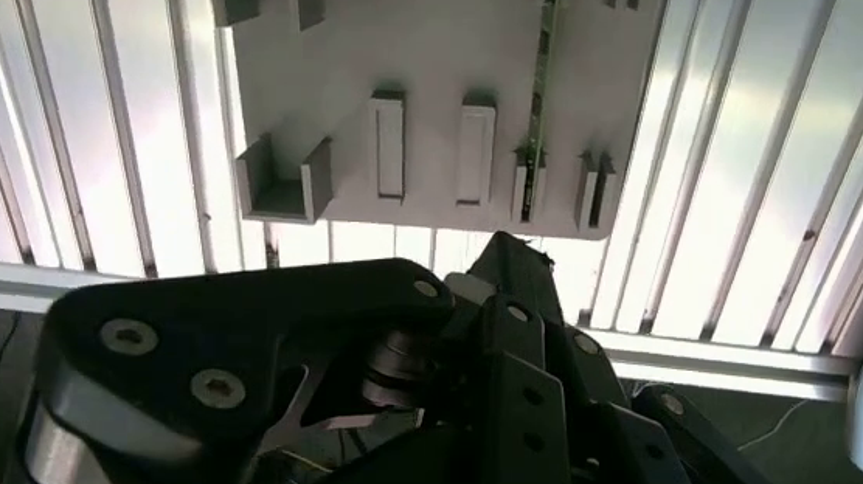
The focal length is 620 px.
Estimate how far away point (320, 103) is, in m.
0.322
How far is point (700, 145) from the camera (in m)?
0.333
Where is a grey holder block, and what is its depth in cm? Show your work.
Position in the image: (269, 199)
Edges: (237, 175), (331, 181)
Apparent size = sqrt((331 - 237)^2 + (181 - 175)^2) = 94 px
True size: about 4.8 cm
Distance = focal length * true size / apparent size = 620 * 4.8 / 94 = 31.7 cm
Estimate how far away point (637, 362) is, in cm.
40.7
